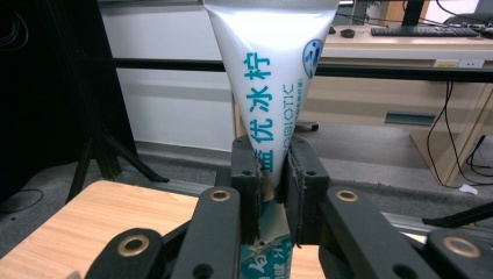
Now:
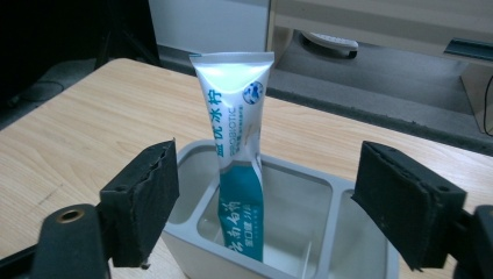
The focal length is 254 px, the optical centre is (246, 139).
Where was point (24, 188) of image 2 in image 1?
out of view
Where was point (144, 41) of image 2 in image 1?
[124, 141]
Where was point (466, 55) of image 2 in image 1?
[403, 123]
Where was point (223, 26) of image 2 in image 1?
[195, 120]
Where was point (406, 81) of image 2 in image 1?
[365, 146]
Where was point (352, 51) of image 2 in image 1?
[314, 125]
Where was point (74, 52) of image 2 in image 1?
[56, 159]
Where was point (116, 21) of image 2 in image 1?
[97, 129]
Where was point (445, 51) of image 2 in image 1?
[386, 121]
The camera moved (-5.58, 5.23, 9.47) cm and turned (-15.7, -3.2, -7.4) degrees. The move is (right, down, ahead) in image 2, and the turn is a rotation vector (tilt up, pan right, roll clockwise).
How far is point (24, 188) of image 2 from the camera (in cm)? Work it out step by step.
Match in image 1: out of view, so can't triangulate
Depth ≈ 28.7 cm
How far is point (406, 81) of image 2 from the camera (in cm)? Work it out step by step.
Match in image 1: (365, 146)
Lens distortion: small
Without the rotation = (365, 146) rotated by (15.7, 3.2, 7.4) degrees = (388, 92)
Parallax in x = 388 - 406 = -18 px
Pixels from centre = 388 - 246 = 142 px
Depth = (focal length · move right - pixels from centre · move ahead) / parallax = (254 · (-5.58) - 142 · 9.47) / (-18) = (-1417.32 - 1344.74) / (-18) = -2762.06 / (-18) = 153.4 cm
